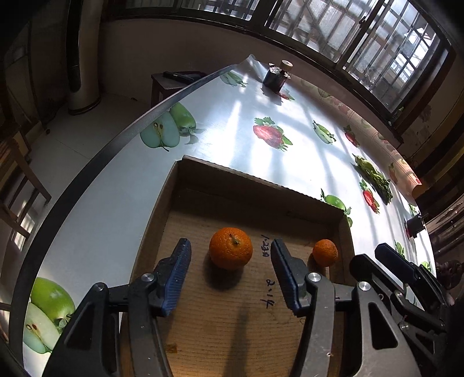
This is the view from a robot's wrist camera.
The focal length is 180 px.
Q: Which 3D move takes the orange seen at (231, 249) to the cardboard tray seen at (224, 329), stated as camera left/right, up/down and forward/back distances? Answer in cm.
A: Left: 0.5 centimetres / down: 6.9 centimetres / back: 1.2 centimetres
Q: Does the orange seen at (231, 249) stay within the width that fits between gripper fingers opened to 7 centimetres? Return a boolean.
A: True
